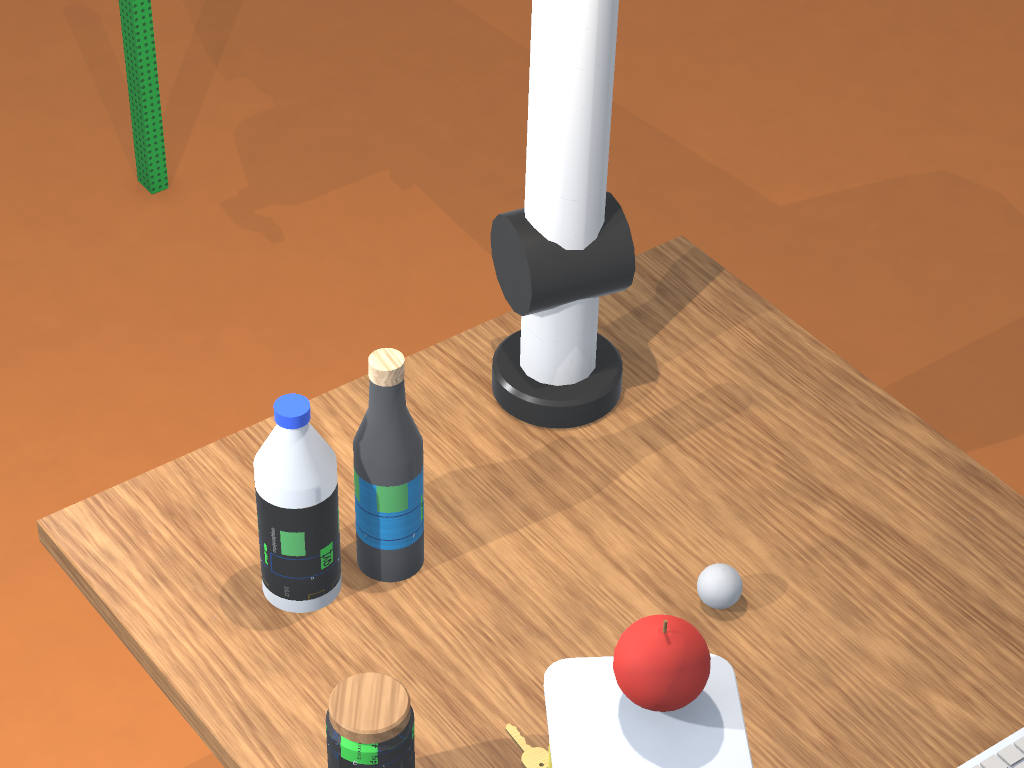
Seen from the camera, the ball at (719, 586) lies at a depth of 6.4 feet.
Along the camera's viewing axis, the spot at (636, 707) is 5.0 feet out.
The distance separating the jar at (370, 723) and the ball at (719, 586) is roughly 1.3 feet.
